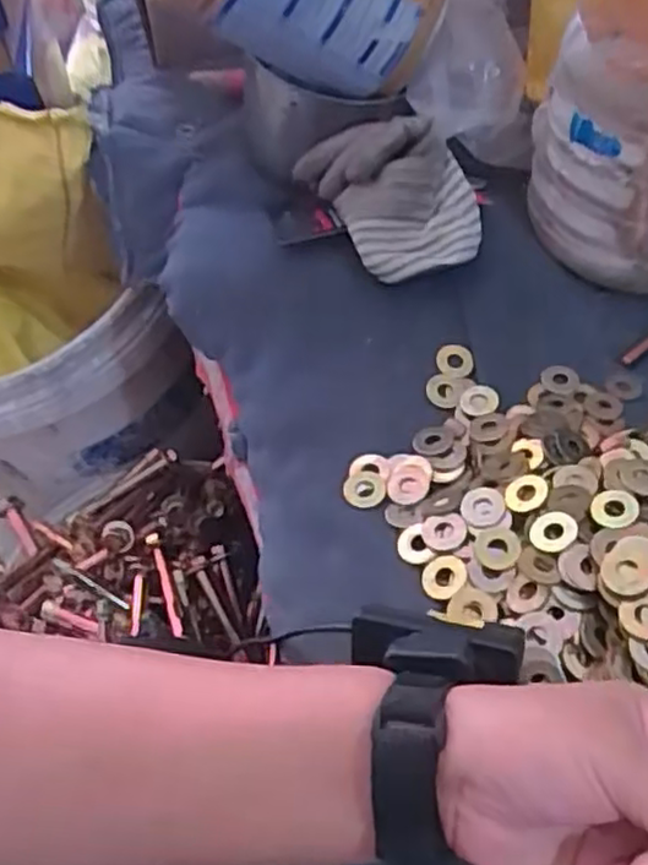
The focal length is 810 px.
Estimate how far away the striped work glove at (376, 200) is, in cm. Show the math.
Opposite edges: (352, 127), (439, 268)
Real size ≈ 11.4 cm
Size in the image = sqrt((439 - 352)^2 + (268 - 127)^2) = 166 px
Depth = focal length * real size / size in the image = 810 * 11.4 / 166 = 55.6 cm
